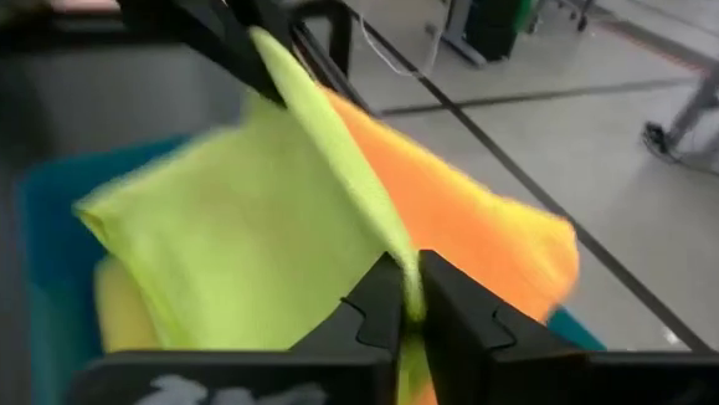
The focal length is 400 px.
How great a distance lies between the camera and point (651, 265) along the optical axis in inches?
57.61

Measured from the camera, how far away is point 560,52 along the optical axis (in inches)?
117.88

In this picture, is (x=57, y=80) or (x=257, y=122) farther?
(x=57, y=80)

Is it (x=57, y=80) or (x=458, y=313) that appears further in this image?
(x=57, y=80)

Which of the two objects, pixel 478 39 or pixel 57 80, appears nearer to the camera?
pixel 57 80

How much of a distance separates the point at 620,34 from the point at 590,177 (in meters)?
2.521

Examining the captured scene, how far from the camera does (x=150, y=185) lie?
0.609ft

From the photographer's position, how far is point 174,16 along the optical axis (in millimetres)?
168

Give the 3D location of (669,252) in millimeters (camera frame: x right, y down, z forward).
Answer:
(1220, 198, 1524)

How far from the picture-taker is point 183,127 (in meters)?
0.350

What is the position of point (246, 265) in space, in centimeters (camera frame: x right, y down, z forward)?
(-4.5, 2.5, 16.2)

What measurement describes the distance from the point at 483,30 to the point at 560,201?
1478mm

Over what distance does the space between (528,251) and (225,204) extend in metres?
0.128

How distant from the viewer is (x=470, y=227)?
163mm

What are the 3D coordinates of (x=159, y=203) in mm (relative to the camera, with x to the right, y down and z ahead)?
(-90, 0, 182)

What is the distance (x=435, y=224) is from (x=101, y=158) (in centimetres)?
17.9

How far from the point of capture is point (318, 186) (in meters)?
0.156

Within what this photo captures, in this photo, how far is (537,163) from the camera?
73.98 inches

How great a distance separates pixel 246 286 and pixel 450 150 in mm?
1820

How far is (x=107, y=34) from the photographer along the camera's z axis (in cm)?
46.1

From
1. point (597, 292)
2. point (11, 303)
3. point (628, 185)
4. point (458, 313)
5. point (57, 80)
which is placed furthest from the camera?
point (628, 185)

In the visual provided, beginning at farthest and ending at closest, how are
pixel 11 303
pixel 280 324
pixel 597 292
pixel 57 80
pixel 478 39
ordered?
pixel 478 39 → pixel 597 292 → pixel 57 80 → pixel 11 303 → pixel 280 324

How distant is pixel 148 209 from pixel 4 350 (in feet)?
0.345
